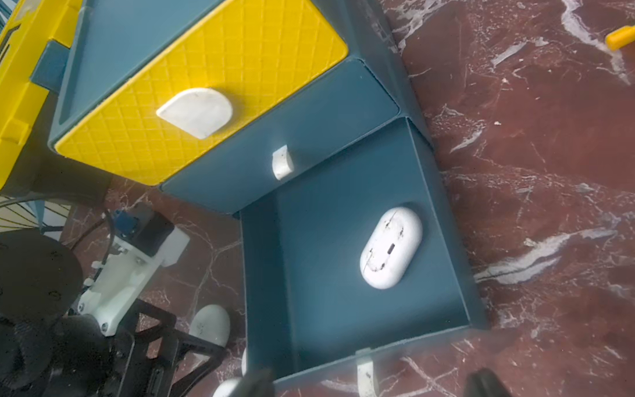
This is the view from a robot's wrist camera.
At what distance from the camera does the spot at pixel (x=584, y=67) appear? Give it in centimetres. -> 29.2 cm
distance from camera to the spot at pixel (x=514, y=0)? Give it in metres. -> 0.347 m
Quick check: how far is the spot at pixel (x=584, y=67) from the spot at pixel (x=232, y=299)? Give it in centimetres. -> 40.4 cm
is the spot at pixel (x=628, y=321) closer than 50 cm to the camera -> yes
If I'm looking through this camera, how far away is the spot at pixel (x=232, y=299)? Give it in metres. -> 0.454 m
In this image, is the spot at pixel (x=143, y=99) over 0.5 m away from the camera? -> no
